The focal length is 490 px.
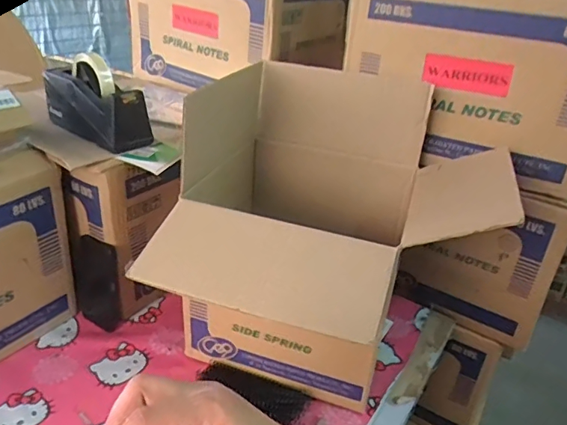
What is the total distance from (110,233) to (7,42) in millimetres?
1253

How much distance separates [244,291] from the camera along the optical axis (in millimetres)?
554

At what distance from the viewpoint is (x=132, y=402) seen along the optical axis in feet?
0.94

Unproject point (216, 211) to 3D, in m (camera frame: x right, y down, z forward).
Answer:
(-0.086, -0.001, 0.624)

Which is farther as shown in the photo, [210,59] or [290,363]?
[210,59]

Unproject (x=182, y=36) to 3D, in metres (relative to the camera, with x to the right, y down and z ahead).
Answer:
(-0.213, -0.374, 1.032)

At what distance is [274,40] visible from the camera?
92.3 centimetres

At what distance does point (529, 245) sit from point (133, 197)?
65.3 centimetres

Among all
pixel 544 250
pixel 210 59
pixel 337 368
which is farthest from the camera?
pixel 210 59

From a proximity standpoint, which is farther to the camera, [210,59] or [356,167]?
[210,59]

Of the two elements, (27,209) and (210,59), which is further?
(210,59)

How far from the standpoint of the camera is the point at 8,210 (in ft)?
2.25

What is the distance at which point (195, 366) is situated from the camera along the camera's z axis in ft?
2.57

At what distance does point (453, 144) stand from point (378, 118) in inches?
5.26

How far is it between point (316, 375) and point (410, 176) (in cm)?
36.6

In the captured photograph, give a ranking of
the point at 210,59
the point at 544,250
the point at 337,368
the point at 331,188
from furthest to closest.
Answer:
the point at 210,59, the point at 331,188, the point at 544,250, the point at 337,368

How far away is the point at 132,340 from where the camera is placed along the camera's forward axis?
820mm

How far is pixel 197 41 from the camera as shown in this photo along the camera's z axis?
1016mm

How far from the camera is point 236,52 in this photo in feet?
3.19

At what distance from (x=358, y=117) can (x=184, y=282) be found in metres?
0.44

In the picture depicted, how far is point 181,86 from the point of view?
3.596 feet

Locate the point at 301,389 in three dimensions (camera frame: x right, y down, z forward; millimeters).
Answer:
(28, 270, 742)

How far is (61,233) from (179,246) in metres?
0.30
